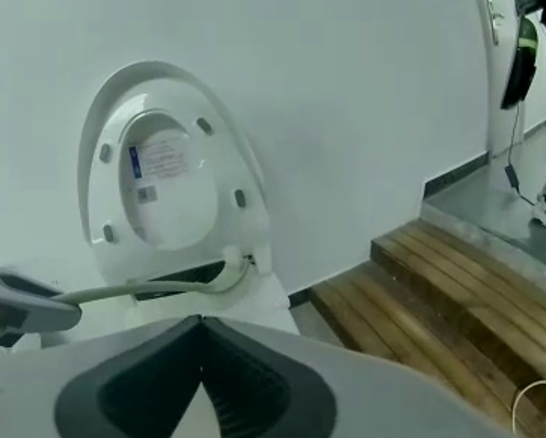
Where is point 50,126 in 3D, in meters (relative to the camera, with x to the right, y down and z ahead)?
(-0.551, -0.244, 0.377)

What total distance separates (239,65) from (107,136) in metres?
0.396

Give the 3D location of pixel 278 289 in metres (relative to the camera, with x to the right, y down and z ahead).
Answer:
(0.017, 0.167, 0.551)

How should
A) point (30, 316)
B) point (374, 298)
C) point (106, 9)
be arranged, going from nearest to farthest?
point (30, 316) < point (106, 9) < point (374, 298)

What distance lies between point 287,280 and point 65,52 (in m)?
1.039

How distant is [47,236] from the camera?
0.463m

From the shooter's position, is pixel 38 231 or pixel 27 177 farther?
pixel 38 231

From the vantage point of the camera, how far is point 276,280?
0.567 meters

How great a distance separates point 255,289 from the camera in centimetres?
53.7

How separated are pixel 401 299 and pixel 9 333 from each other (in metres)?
1.062

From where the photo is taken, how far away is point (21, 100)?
12.36 inches

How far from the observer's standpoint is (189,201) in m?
0.503

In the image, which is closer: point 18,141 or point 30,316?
point 30,316

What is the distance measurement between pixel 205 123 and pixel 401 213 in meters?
0.966

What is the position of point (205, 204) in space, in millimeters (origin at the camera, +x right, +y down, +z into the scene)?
(-151, -33, 506)

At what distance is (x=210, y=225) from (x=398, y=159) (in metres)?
0.835

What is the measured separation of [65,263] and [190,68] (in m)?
0.701

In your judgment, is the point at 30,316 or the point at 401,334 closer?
the point at 30,316

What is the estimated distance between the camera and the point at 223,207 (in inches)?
18.09

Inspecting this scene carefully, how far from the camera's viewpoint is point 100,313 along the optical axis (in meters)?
0.638

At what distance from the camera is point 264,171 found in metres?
0.696

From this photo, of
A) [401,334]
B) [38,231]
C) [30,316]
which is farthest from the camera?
[401,334]

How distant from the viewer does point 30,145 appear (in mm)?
364
